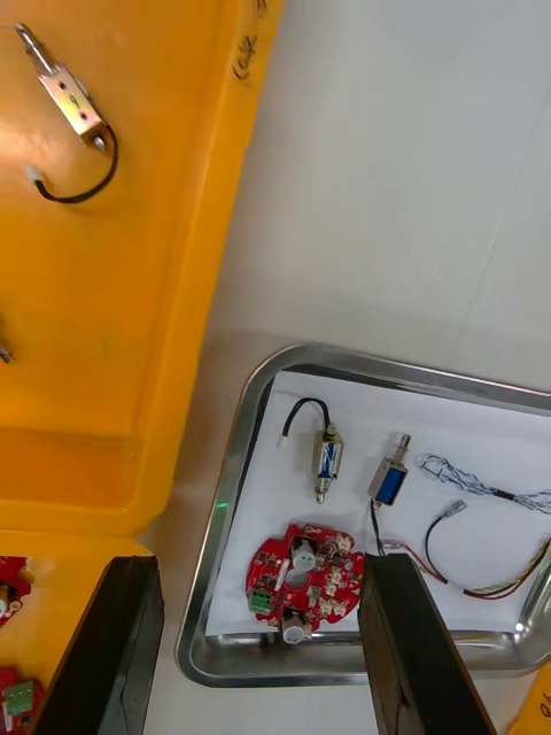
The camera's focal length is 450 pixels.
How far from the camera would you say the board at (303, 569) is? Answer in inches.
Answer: 12.2in
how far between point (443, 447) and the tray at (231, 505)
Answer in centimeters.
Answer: 16.7cm
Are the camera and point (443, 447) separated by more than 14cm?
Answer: yes
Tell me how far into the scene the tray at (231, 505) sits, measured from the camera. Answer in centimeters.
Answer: 28.6cm
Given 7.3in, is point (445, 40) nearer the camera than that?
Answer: no
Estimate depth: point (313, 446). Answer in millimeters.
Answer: 311mm
